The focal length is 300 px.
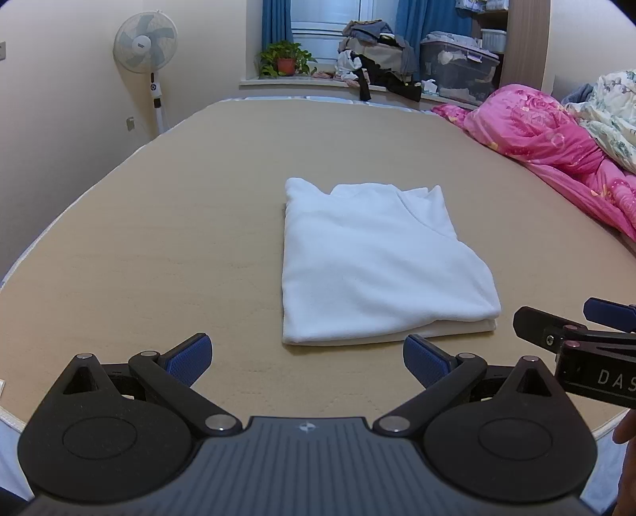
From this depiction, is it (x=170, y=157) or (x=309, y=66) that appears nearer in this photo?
(x=170, y=157)

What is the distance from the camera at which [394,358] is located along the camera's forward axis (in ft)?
0.893

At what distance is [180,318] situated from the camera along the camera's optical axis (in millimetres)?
294

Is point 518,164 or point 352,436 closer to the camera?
point 352,436

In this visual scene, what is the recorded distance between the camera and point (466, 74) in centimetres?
163.8

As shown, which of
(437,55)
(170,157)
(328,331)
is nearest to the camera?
(328,331)

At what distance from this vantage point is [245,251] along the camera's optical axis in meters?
0.388

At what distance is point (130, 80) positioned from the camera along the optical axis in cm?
145.8

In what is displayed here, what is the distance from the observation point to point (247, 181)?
1.829 feet

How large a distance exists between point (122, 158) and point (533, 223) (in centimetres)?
222.9

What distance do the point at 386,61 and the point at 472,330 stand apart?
7.250 feet

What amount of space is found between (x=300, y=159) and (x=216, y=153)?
21.8cm

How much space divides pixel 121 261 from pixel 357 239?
322 mm

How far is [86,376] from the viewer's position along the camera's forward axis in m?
0.074

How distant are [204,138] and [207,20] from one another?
4.906 ft

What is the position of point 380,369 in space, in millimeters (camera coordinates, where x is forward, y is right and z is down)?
(262, 64, 99)

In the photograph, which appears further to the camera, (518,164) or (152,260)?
(518,164)

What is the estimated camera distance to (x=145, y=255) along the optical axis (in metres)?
0.369

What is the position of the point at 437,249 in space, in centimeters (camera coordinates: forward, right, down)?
(32.3, 14.4, -1.7)

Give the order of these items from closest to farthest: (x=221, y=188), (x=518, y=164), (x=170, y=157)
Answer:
1. (x=221, y=188)
2. (x=170, y=157)
3. (x=518, y=164)

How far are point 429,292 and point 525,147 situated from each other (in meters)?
0.995

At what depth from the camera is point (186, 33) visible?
1.452 m

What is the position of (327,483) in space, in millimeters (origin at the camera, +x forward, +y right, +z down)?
(43, 3, 40)
